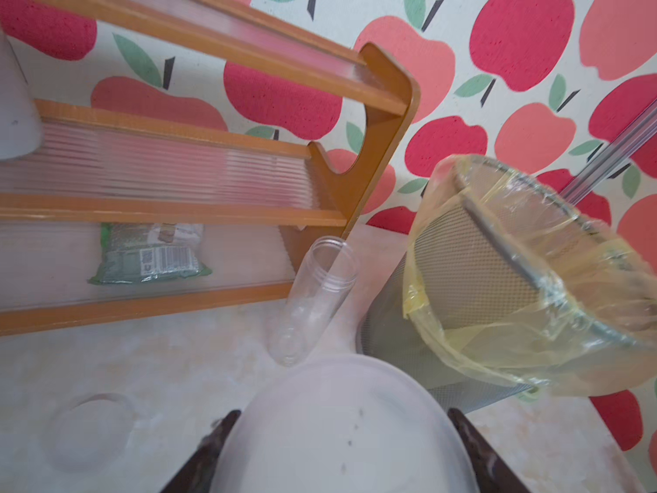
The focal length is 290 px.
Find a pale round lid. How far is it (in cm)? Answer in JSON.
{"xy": [345, 449], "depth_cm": 7.4}
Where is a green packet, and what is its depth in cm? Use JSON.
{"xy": [146, 252], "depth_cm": 34.8}
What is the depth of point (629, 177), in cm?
64.2
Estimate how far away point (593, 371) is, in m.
0.223
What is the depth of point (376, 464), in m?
0.073
